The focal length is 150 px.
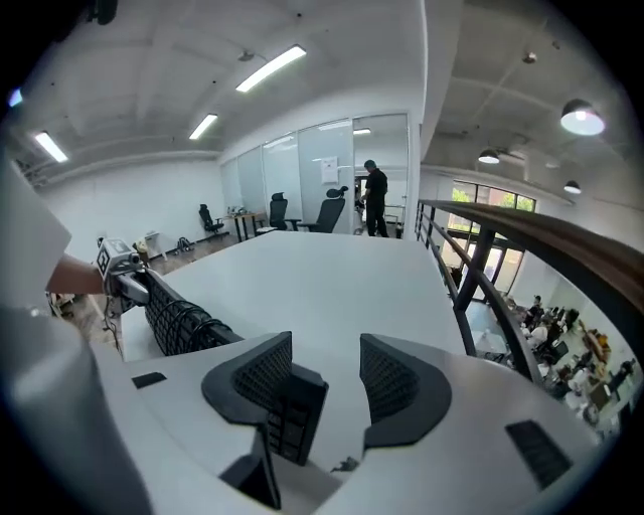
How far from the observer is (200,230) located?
13.507ft

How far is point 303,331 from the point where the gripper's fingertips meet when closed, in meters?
0.188

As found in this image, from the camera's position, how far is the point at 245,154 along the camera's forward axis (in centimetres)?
338.9

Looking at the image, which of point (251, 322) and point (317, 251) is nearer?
point (251, 322)

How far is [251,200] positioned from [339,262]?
4.291 m

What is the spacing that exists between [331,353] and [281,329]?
11.1 centimetres

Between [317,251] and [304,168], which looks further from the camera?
[304,168]

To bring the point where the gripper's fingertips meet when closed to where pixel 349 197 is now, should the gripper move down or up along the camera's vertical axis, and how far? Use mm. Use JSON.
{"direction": "up", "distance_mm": 1168}

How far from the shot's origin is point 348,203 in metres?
2.590

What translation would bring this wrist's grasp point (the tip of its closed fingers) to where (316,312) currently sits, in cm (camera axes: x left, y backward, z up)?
(0.8, -21.4, -5.9)

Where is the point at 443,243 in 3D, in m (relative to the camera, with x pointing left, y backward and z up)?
(-3.691, -3.964, 0.524)

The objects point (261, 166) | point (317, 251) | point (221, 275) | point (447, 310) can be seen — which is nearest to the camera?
point (447, 310)

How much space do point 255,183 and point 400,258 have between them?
13.841 feet

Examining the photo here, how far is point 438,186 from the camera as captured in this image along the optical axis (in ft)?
12.835

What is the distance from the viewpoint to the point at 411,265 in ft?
1.620

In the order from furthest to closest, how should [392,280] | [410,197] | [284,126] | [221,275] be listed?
1. [284,126]
2. [410,197]
3. [221,275]
4. [392,280]

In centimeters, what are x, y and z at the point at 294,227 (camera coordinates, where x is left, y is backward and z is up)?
(39.8, -203.8, 45.4)

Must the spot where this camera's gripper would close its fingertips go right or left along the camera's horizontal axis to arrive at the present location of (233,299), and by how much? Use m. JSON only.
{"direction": "left", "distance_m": 0.237}

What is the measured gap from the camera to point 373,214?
294.3cm

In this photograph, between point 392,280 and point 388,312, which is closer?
point 388,312

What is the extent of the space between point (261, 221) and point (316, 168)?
64.43 inches

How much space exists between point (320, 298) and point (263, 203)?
4.004 metres

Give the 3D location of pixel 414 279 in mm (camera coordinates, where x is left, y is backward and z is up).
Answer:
(-270, -412, -54)

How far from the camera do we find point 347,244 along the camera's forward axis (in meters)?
0.739

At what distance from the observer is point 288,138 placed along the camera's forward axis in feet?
8.714

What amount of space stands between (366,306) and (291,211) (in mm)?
3362

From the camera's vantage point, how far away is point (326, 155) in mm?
2463
